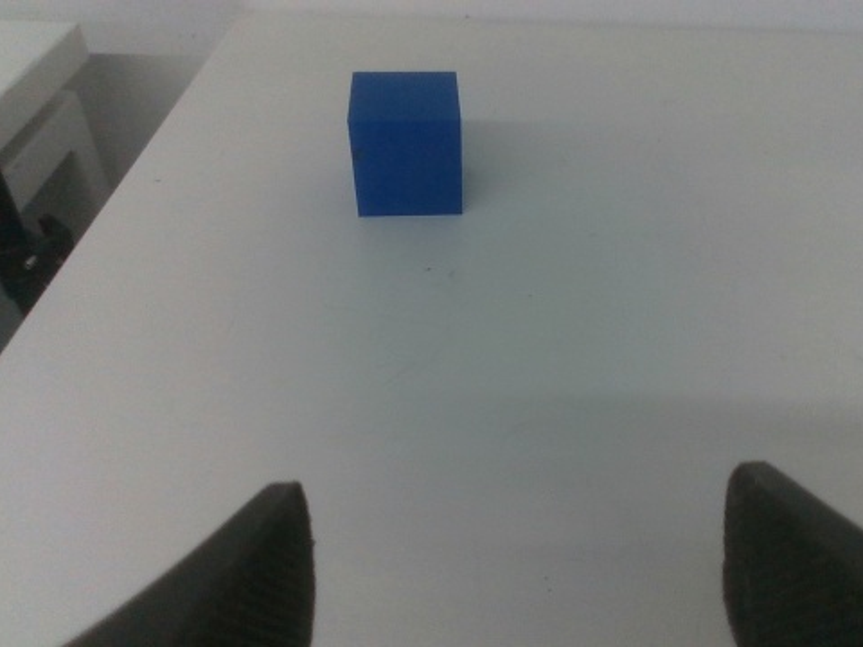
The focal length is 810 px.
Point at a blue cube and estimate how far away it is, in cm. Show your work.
Position in the image: (401, 101)
Edges: (405, 72), (405, 214)
Size in the image = 214 − 72 = 142 px
Real size ≈ 6.9 cm
Distance from the camera = focal length × real size / size in the image = 810 × 6.9 / 142 = 39.4 cm
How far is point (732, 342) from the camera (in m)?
0.33
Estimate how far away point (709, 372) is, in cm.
31.2
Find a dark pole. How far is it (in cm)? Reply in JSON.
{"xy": [26, 254], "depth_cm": 45.7}
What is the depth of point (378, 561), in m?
0.25
